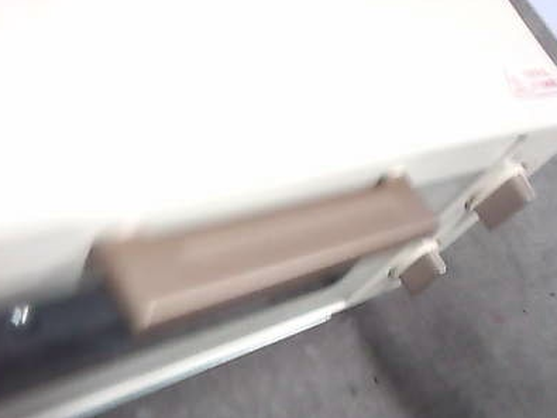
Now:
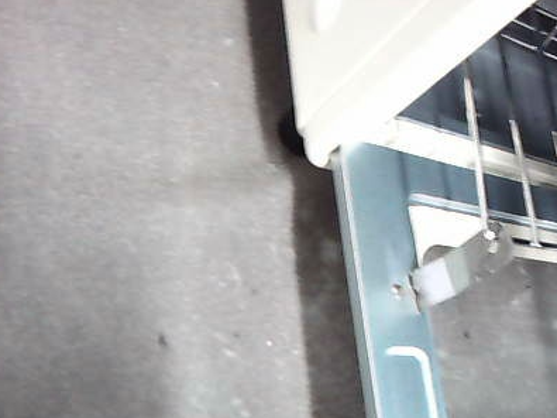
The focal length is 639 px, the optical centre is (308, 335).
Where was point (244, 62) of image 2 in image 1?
out of view
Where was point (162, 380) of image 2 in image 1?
out of view
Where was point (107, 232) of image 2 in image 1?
out of view
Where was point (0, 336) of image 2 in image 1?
out of view
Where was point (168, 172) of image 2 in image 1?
out of view
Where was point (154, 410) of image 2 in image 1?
out of view
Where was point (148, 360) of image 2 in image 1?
out of view
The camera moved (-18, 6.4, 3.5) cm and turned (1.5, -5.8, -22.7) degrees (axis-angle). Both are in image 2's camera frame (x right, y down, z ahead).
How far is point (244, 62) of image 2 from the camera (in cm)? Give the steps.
In image 1: out of view, so can't triangulate
Depth by eye ~ 27.3 cm
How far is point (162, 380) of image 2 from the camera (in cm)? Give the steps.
In image 1: out of view, so can't triangulate
Depth by eye ~ 21.4 cm
